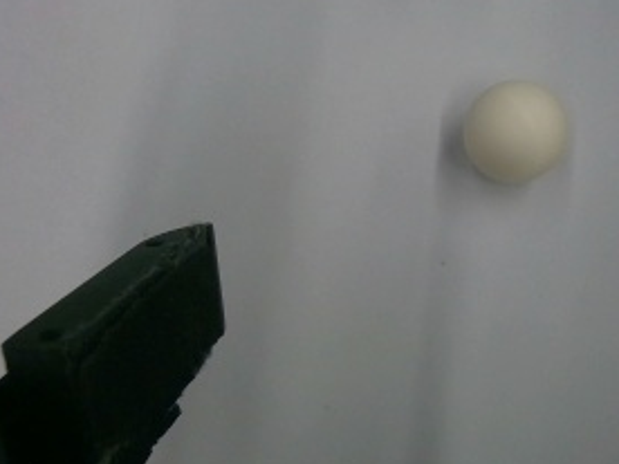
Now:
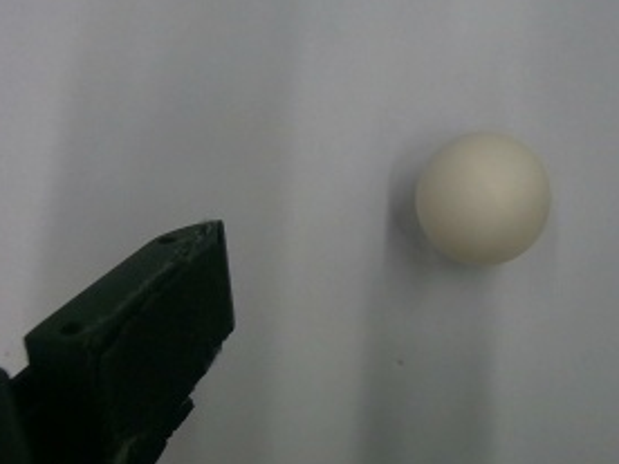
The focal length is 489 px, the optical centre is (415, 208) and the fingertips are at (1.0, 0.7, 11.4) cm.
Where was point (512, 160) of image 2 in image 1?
[540, 98]
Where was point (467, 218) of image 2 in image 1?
[504, 138]
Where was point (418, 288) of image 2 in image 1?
[460, 203]
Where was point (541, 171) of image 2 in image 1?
[563, 113]
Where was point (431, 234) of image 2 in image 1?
[473, 154]
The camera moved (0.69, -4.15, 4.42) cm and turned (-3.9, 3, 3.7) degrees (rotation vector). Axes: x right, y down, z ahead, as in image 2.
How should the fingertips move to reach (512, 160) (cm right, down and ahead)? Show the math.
Match in image 1: (540, 98)
Lens distortion: small
With the camera's turn undone = (540, 98) rotated by (3.9, -3, -3.7) degrees = (507, 57)
Parallax in y = 57 - 160 = -103 px
Pixels from centre = 57 - 208 = -151 px
Depth = (focal length × move down - pixels from centre × move ahead) / parallax = (489 × (-4.15) - (-151) × 4.42) / (-103) = (-2029.35 - (-667.42)) / (-103) = -1361.93 / (-103) = 13.2 cm
Right of the camera = (x - centre x) × depth / focal length = (512 - 415) × 13.2 / 489 = 2.6 cm
Down from the camera = (y - centre y) × depth / focal length = (160 - 208) × 13.2 / 489 = -1.3 cm
From the fingertips = (right, down, depth) - fingertips = (2.6, -1.3, 13.2) - (1.0, 0.7, 11.4) = (1.6, -2.0, 1.8) cm
Is that point where the fingertips would close? no
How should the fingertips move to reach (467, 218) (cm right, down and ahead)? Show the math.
Match in image 1: (504, 138)
Lens distortion: small
With the camera's turn undone = (504, 138) rotated by (3.9, -3, -3.7) degrees = (473, 100)
Parallax in y = 100 - 218 = -118 px
Pixels from centre = 100 - 208 = -108 px
Depth = (focal length × move down - pixels from centre × move ahead) / parallax = (489 × (-4.15) - (-108) × 4.42) / (-118) = (-2029.35 - (-477.36)) / (-118) = -1551.99 / (-118) = 13.2 cm
Right of the camera = (x - centre x) × depth / focal length = (467 - 415) × 13.2 / 489 = 1.4 cm
Down from the camera = (y - centre y) × depth / focal length = (218 - 208) × 13.2 / 489 = 0.3 cm
From the fingertips = (right, down, depth) - fingertips = (1.4, 0.3, 13.2) - (1.0, 0.7, 11.4) = (0.4, -0.4, 1.8) cm
Is that point where the fingertips would close? no
